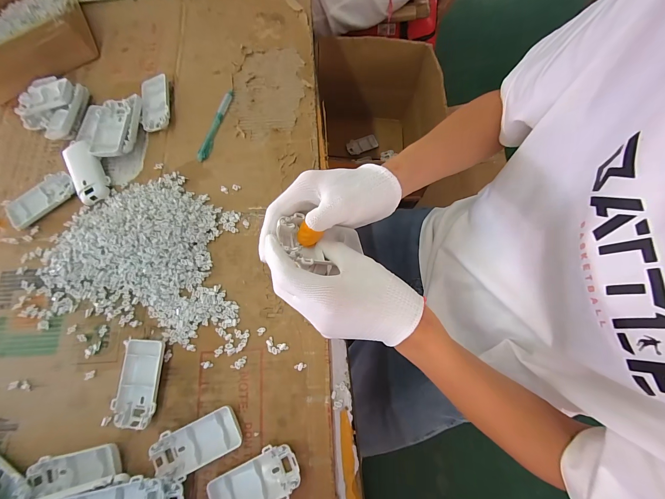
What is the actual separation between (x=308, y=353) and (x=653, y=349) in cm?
29.9

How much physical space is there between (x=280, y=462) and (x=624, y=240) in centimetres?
38.7

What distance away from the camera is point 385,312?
23.3 centimetres

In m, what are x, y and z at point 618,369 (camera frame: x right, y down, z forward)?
(0.229, 0.096, 0.227)

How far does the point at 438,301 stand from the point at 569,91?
0.290m

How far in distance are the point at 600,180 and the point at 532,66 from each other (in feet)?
0.498

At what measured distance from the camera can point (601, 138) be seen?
240 millimetres

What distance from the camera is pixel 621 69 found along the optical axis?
212 mm

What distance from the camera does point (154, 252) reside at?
0.360 meters

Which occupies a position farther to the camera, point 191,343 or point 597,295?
point 191,343

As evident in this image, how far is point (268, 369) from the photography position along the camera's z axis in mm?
345

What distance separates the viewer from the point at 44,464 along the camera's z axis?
310 mm

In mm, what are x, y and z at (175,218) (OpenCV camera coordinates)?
(-206, -41, 373)

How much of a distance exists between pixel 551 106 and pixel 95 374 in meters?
0.582

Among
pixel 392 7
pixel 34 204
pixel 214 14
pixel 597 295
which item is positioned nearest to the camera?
pixel 597 295

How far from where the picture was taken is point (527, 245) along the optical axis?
33.6 centimetres

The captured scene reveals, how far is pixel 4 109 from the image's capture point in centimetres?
46.6

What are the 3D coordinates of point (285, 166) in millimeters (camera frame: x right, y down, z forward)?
(-69, -123, 418)

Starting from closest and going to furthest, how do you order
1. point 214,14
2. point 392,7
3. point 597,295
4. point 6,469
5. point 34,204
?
point 597,295 < point 6,469 < point 34,204 < point 214,14 < point 392,7

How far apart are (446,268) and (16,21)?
84.9cm

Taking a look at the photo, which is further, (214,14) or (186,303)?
(214,14)

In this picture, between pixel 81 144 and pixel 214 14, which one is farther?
pixel 214 14

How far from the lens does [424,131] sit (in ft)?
2.930
